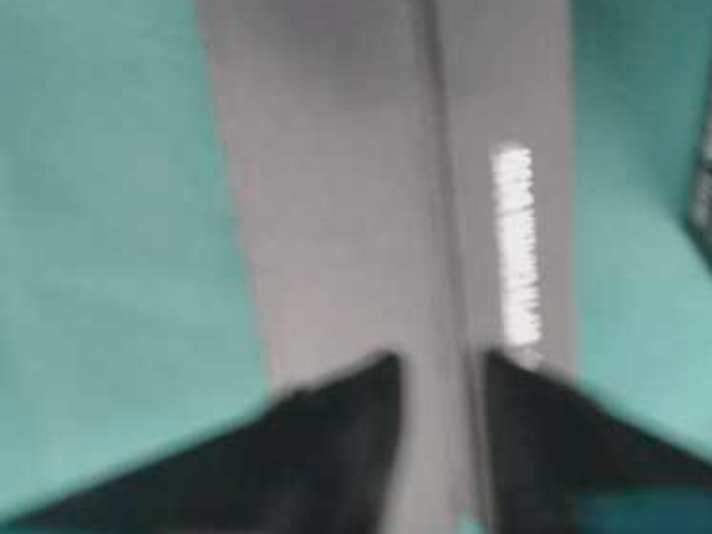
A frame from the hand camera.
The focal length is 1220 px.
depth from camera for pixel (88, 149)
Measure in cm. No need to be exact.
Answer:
28 centimeters
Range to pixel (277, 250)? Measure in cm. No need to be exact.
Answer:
20 centimeters
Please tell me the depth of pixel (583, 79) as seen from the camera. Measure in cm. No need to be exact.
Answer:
29 centimeters
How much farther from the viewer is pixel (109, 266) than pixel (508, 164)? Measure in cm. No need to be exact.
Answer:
11 centimeters
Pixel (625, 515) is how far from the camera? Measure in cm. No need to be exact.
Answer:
9 centimeters
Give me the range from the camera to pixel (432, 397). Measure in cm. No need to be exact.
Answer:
22 centimeters
